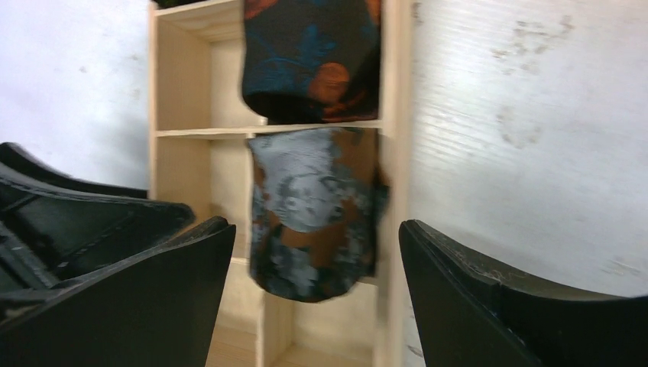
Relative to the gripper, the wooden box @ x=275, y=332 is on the left.
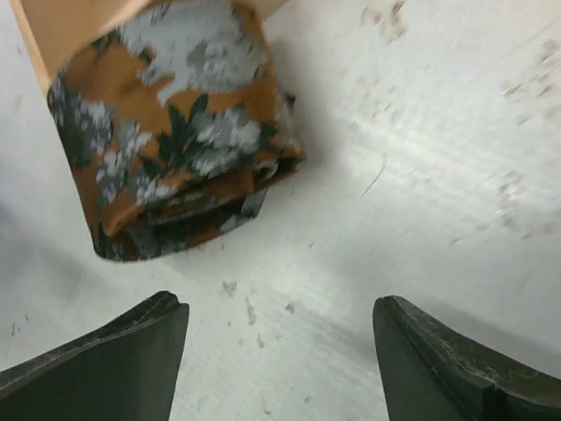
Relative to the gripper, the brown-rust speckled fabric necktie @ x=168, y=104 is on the left.
